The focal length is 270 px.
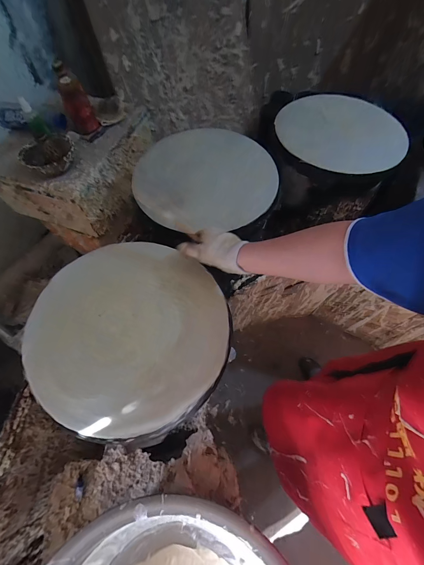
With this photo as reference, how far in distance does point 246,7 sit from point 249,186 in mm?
999

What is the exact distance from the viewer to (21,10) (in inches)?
42.58

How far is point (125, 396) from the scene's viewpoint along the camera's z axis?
0.47 m

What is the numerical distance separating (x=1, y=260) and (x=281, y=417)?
139.6 centimetres

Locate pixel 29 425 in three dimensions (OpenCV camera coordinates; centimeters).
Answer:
(-44.6, 35.0, 66.3)

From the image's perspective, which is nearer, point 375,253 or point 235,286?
point 375,253

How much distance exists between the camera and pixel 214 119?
1353mm

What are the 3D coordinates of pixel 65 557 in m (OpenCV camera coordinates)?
(-0.244, 0.460, 0.453)

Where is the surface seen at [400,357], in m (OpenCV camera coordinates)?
(0.325, 0.130, 0.468)

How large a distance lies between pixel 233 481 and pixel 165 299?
466 mm

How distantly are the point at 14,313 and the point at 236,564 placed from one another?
4.390 feet

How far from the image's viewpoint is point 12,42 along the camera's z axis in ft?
3.43

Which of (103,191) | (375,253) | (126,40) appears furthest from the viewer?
(126,40)

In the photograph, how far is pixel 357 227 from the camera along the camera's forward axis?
0.35 meters

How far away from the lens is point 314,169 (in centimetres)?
76.3

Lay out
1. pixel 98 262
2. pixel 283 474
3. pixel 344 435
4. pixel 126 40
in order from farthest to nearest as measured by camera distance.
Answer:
1. pixel 126 40
2. pixel 283 474
3. pixel 98 262
4. pixel 344 435

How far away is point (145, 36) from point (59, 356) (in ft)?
4.32

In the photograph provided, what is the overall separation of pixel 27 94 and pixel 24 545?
5.185 feet

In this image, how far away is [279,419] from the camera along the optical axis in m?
0.65

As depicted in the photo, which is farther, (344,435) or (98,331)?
(98,331)

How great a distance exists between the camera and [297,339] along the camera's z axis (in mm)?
1442

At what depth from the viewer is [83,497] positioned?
24.49 inches

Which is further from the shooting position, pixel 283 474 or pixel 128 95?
pixel 128 95
